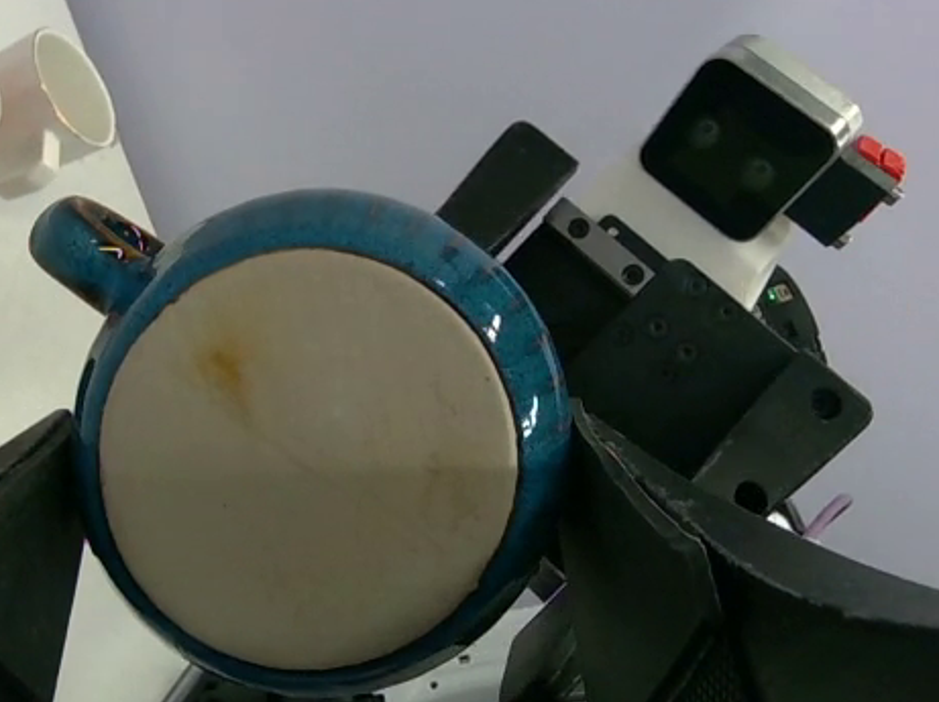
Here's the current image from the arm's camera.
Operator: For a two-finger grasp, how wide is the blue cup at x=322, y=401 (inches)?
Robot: 3in
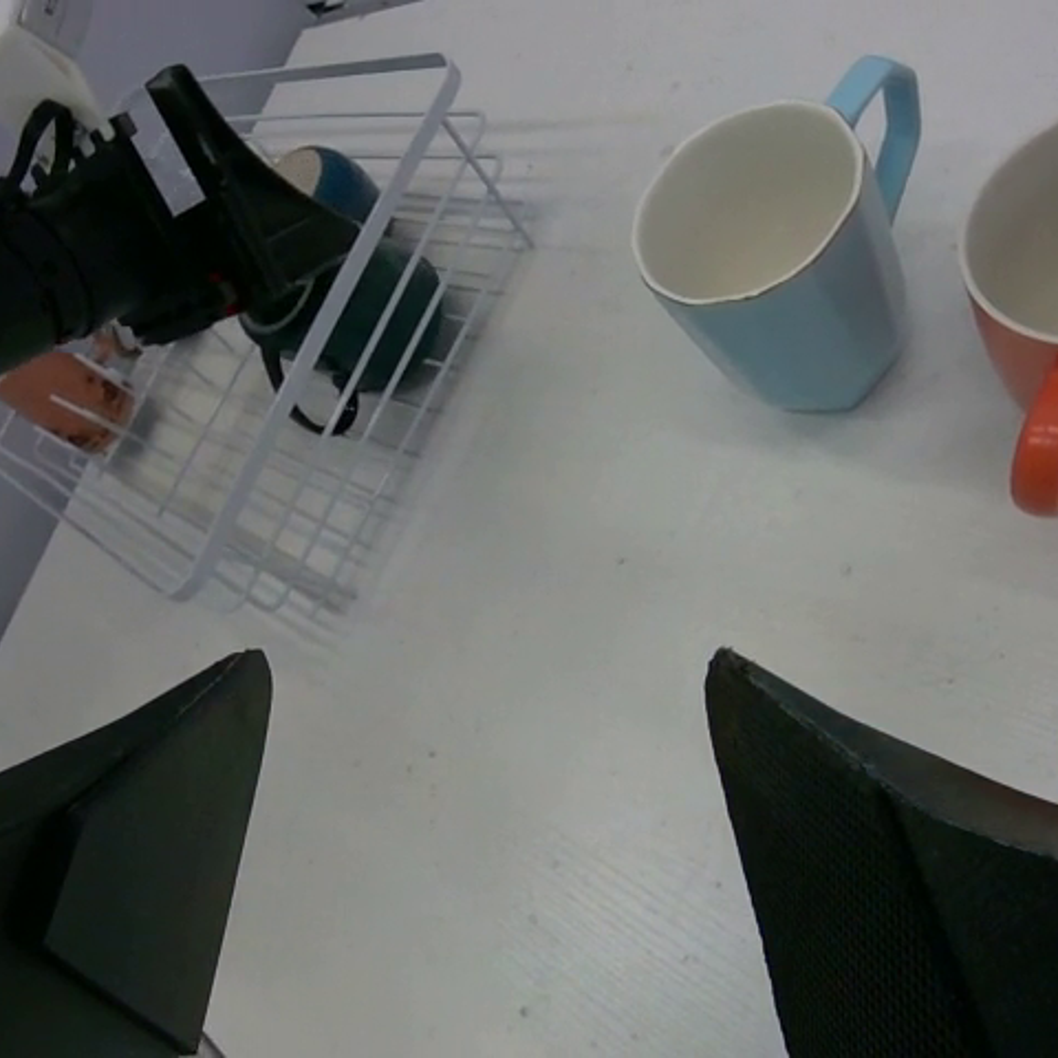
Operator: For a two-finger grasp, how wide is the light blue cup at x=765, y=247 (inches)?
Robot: 3in
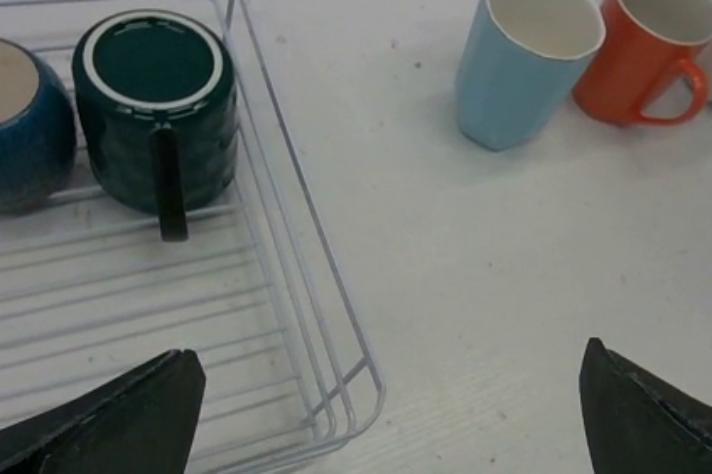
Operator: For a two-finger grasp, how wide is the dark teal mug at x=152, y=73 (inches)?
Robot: 3in
